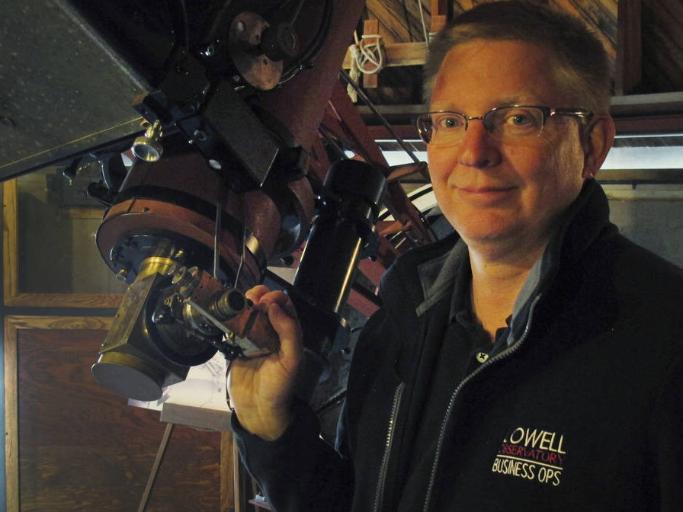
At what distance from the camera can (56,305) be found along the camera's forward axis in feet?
13.0

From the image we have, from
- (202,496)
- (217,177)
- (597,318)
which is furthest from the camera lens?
(202,496)

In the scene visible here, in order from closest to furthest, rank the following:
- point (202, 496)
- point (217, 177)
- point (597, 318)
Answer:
point (597, 318)
point (217, 177)
point (202, 496)

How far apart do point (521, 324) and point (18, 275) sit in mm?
3740

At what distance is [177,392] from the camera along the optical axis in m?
2.82

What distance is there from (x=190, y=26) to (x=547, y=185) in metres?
0.48

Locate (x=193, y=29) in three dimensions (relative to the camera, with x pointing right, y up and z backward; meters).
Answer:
(-0.18, 0.27, -0.88)

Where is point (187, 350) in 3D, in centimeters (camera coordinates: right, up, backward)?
(-20, -12, -95)

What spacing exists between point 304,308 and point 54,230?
3.43 meters

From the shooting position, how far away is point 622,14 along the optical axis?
3.55 meters

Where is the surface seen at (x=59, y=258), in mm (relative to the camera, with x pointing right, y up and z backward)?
(-1646, -16, -4246)

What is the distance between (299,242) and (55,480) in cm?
330

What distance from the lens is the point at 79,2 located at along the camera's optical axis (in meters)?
0.70

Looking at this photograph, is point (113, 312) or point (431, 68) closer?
point (431, 68)

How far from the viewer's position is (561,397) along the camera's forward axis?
31.7 inches

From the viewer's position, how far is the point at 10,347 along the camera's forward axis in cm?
395

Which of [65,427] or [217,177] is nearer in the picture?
[217,177]

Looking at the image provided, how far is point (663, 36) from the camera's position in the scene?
3.72 m

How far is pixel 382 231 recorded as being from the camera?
2.38m

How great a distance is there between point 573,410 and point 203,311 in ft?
1.40

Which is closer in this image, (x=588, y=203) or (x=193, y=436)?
(x=588, y=203)

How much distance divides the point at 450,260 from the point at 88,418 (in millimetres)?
3365

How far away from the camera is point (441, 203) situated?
3.18ft
